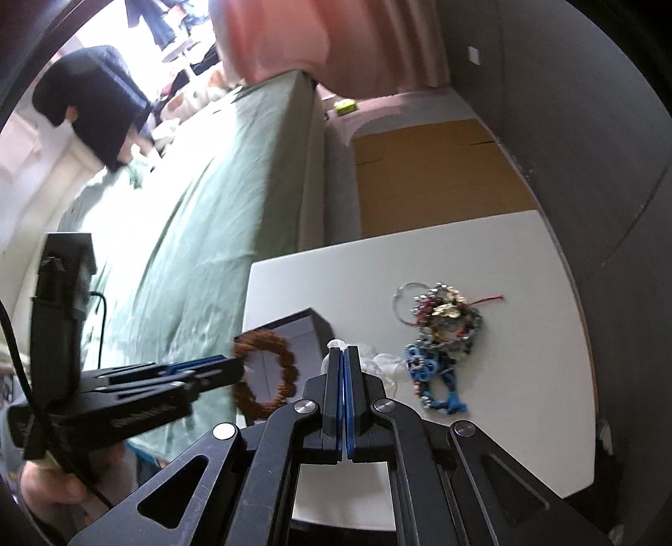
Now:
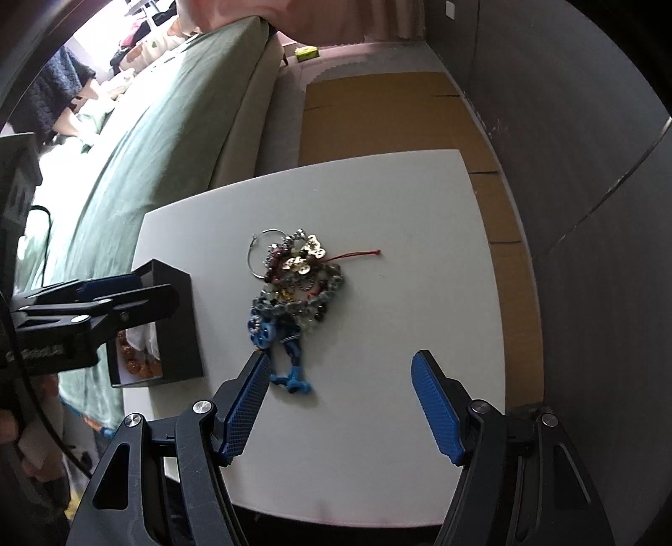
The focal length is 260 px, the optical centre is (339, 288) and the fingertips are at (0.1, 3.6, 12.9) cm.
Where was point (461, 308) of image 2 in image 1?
[562, 335]
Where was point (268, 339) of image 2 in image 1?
[432, 372]
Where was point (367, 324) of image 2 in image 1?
[502, 352]
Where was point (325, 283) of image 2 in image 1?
[470, 324]
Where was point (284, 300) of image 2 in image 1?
[439, 340]
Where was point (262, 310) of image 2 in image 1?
[429, 349]
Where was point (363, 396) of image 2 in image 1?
[505, 407]
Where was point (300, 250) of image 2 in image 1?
[450, 299]
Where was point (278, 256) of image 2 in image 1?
[432, 305]
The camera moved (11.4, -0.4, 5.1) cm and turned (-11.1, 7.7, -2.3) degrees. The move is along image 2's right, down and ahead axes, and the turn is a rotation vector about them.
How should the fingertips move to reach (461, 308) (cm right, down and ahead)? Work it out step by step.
Same point in image 1: (562, 335)
Lens distortion: too large to triangulate
Depth by eye ≈ 19.0 cm
Right of the camera ≈ 9.7 cm
Down from the camera ≈ 1.6 cm
From the fingertips = (right, down, depth) − fingertips = (9.7, 1.6, 19.0) − (0.1, 3.6, 12.9) = (9.6, -2.0, 6.1) cm
Is that point where the fingertips would close? no
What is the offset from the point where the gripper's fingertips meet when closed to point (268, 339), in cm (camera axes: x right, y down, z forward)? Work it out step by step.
Same point in image 1: (432, 372)
Lens distortion: too large to triangulate
Depth by eye ≈ 20.4 cm
Right of the camera ≈ -5.8 cm
Down from the camera ≈ 4.2 cm
From the fingertips = (right, down, depth) − fingertips = (-5.8, 4.2, 20.4) − (0.1, 3.6, 12.9) = (-5.9, 0.6, 7.5) cm
Is that point where the fingertips would close? no
